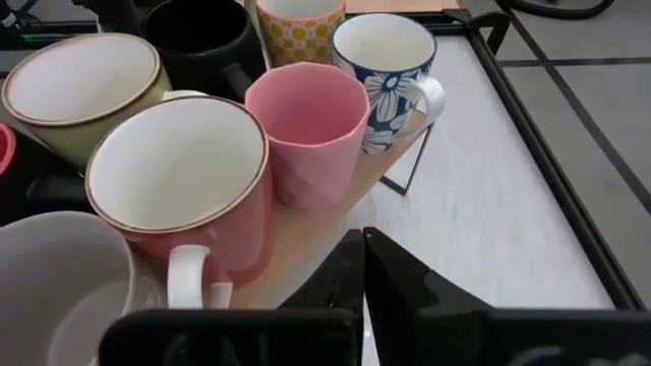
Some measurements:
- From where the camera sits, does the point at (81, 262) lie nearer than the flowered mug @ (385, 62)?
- Yes
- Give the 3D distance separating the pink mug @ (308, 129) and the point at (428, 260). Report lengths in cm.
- About 25 centimetres
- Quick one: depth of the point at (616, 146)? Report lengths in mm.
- About 1685 millimetres
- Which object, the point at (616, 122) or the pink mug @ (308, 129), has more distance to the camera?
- The point at (616, 122)
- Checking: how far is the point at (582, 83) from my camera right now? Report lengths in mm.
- About 1991 millimetres
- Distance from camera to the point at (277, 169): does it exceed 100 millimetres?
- Yes
